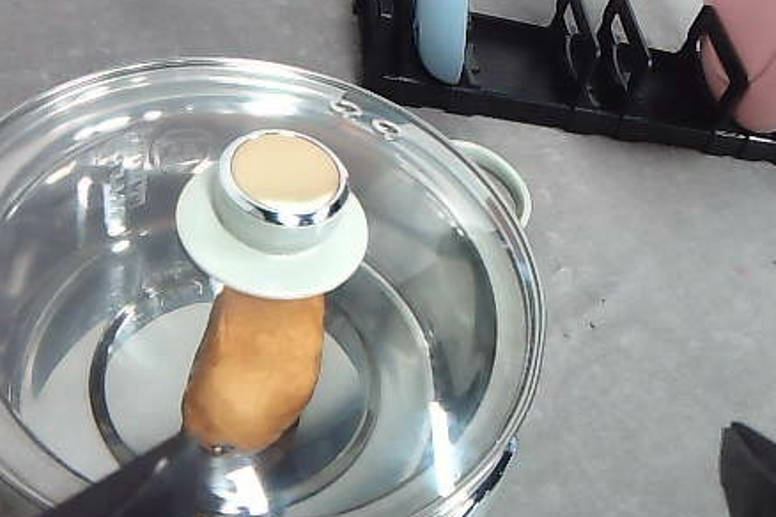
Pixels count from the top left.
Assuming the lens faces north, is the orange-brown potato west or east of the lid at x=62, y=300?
East.
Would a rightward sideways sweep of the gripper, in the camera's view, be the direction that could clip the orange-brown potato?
No.
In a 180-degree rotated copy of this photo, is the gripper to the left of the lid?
Yes.
